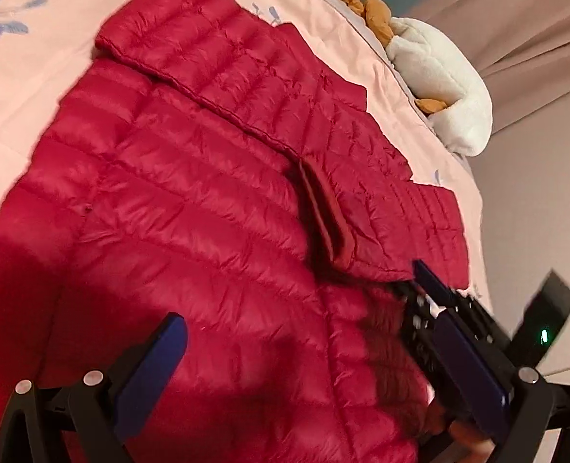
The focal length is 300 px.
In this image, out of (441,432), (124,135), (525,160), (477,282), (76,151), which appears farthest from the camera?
(525,160)

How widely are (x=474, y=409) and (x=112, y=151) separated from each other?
7.67 inches

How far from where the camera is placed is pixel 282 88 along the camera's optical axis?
25.7 cm

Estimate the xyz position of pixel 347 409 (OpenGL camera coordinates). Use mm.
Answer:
(36, -112, -159)

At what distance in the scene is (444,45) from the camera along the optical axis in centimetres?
62.2

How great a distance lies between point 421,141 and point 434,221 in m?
0.424

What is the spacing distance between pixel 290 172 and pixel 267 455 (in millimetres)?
201

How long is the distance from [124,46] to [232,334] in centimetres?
20.5

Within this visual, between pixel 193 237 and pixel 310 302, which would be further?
pixel 310 302

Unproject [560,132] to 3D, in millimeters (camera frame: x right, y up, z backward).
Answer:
(1372, 508, -955)

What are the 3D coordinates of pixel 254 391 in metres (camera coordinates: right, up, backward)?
(-0.017, -0.079, -0.133)

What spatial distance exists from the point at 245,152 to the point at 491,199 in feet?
4.641

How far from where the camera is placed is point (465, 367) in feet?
0.240

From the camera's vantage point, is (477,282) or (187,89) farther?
(477,282)

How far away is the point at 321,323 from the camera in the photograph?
0.190m

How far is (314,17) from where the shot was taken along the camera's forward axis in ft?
1.541

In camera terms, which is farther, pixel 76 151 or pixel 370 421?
pixel 370 421

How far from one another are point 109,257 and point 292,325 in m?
0.109

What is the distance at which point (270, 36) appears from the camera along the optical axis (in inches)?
12.18

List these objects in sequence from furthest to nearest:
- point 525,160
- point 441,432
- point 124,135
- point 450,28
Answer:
point 525,160 → point 450,28 → point 441,432 → point 124,135

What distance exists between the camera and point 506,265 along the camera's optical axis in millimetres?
1002

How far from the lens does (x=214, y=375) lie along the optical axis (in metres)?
0.126

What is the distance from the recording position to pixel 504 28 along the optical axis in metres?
0.834
